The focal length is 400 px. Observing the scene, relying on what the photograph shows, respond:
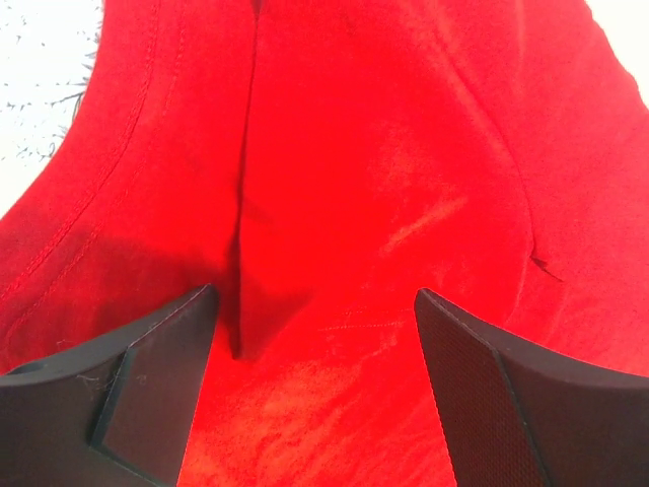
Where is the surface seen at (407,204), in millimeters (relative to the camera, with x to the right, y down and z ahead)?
(39, -18, 169)

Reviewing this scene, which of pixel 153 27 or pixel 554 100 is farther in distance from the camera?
pixel 554 100

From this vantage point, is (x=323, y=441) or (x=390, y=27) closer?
(x=390, y=27)

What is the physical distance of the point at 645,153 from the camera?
237 millimetres

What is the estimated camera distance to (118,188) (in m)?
0.12

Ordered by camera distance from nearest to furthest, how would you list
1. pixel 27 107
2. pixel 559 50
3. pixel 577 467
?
pixel 577 467
pixel 27 107
pixel 559 50

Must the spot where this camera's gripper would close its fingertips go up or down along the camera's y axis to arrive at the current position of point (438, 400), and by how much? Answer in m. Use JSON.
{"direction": "down", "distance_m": 0.029}

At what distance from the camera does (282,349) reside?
176mm

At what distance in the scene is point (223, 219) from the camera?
14.1 cm

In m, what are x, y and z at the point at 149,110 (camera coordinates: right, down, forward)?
(-0.050, -0.041, 0.118)

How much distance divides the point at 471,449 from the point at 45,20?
0.497ft

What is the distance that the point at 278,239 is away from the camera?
6.03 inches

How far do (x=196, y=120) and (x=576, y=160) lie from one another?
20.0cm

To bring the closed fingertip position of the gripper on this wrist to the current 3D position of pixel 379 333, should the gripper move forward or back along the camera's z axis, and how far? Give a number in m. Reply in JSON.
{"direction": "forward", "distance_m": 0.051}

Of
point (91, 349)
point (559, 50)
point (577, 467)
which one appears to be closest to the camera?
point (577, 467)

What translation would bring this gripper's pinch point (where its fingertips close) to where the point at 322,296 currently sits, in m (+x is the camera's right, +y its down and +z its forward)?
(0.004, 0.003, 0.021)

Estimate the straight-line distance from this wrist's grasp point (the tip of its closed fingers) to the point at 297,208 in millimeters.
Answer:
33

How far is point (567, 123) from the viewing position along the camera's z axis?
0.650ft

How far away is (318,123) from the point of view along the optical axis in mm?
143

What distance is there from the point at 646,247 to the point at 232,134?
31.2 centimetres

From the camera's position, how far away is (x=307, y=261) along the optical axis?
6.35 inches

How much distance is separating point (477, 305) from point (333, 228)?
0.11 metres

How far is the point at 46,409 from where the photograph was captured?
0.189 ft

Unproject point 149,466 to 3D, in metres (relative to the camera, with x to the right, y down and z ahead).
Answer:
(-0.039, 0.052, 0.093)

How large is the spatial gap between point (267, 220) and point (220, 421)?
3.75 inches

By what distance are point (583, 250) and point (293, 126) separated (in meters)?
0.21

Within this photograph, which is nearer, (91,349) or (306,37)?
(91,349)
